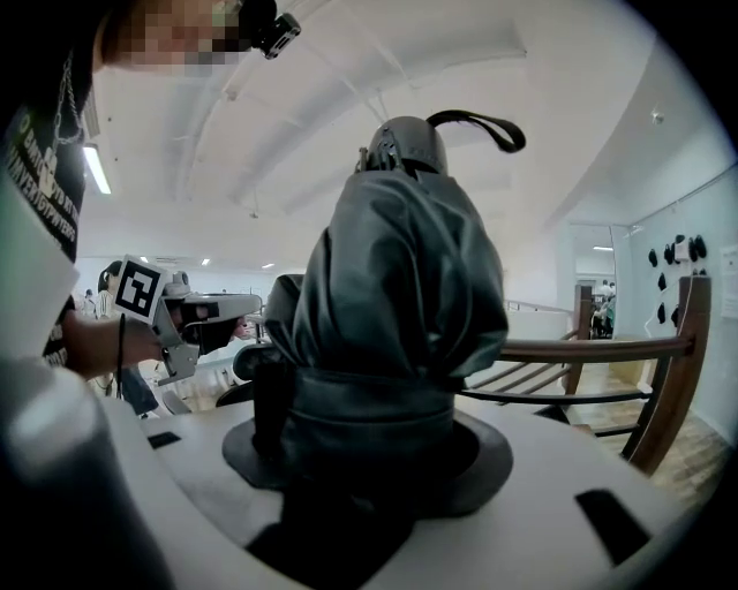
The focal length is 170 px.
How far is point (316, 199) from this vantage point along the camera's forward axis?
3581 millimetres

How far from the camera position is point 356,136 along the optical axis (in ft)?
6.651

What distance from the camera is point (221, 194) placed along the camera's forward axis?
255.9cm

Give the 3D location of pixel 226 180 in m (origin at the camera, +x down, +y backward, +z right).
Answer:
(-2.107, -2.258, -2.577)

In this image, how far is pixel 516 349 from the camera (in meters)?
0.479

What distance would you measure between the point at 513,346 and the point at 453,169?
3.475 m

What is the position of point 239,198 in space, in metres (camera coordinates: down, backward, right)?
(-2.063, -2.864, -2.732)

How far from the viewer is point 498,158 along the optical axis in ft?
7.035

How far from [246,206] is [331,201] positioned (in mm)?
1961

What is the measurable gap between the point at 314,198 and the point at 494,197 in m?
4.144

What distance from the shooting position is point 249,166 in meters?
2.148

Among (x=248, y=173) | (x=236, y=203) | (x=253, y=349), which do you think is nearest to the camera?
(x=253, y=349)

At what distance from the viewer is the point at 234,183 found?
242.4 cm

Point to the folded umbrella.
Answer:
(398, 301)

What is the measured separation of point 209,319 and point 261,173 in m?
3.546

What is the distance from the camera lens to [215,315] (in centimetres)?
17.3

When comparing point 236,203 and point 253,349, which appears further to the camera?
point 236,203
